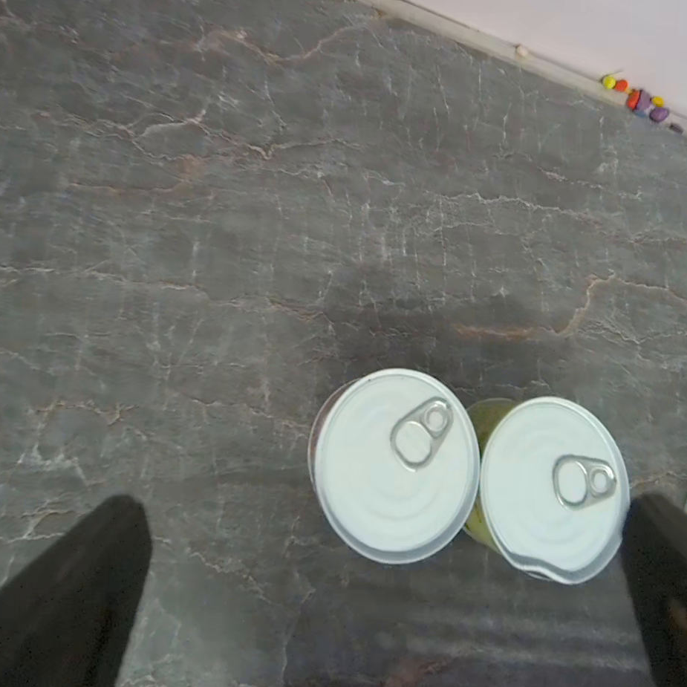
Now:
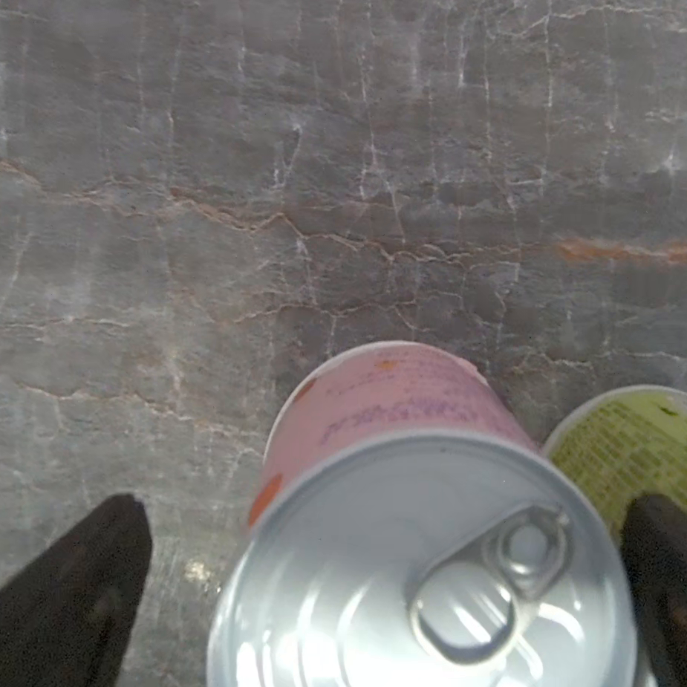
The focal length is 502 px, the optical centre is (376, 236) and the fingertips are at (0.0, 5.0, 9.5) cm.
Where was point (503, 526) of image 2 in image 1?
[425, 408]
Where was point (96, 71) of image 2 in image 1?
[239, 246]
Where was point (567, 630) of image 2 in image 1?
[452, 456]
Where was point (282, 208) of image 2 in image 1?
[322, 309]
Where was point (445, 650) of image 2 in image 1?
[407, 463]
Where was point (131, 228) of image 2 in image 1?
[249, 318]
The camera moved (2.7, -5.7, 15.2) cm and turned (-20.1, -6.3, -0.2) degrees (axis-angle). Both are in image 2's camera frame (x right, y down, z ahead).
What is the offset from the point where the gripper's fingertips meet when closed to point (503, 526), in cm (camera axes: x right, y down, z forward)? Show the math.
Match in image 1: (425, 408)
Lens distortion: small
With the camera's turn undone = (425, 408) rotated by (20.1, 6.3, 0.2) degrees = (478, 227)
Disparity in y = 227 - 526 = -299 px
Pixels from centre = 227 - 236 = -9 px
Depth = (focal length * move down - pixels from centre * move ahead) / disparity = (502 * (-5.7) - (-9) * 15.2) / (-299) = (-2861.4 - (-136.8)) / (-299) = -2724.6 / (-299) = 9.1 cm
Right of the camera ~ 2.3 cm
Down from the camera ~ 4.9 cm
From the fingertips = (right, down, depth) - fingertips = (2.3, 4.9, 9.1) - (0.0, 5.0, 9.5) = (2.3, -0.1, -0.4) cm
Between the fingers? maybe
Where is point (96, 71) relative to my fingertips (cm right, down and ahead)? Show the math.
Match in image 1: (239, 246)
Lens distortion: small
With the camera's turn undone = (239, 246) rotated by (20.1, 6.3, 0.2) degrees = (292, 65)
Disparity in x = 292 - 96 = 196 px
Pixels from centre = 292 - 376 = -84 px
Depth = (focal length * move right - pixels from centre * move ahead) / disparity = (502 * 2.7 - (-84) * 15.2) / 196 = (1355.4 - (-1276.8)) / 196 = 2632.2 / 196 = 13.4 cm
Right of the camera ~ -7.5 cm
Down from the camera ~ -4.2 cm
From the fingertips = (right, down, depth) - fingertips = (-7.5, -4.2, 13.4) - (0.0, 5.0, 9.5) = (-7.5, -9.2, 3.9) cm
Between the fingers? no
